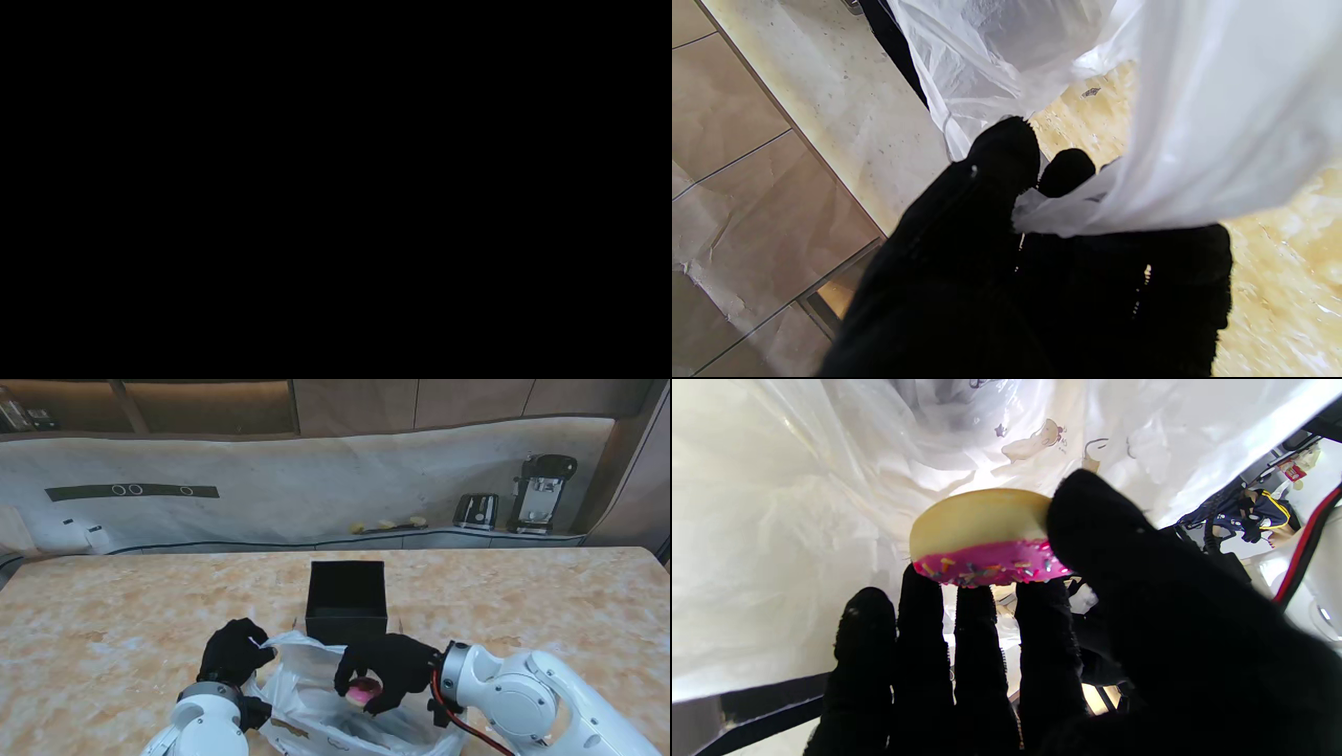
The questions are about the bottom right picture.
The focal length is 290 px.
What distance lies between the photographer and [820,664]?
0.548 feet

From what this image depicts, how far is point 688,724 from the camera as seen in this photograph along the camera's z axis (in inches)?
5.28

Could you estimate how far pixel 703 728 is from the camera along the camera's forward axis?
12.7cm

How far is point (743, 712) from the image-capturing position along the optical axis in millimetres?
127

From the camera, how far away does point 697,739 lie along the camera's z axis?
134mm

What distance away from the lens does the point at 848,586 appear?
0.640ft

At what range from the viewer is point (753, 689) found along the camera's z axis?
5.32 inches
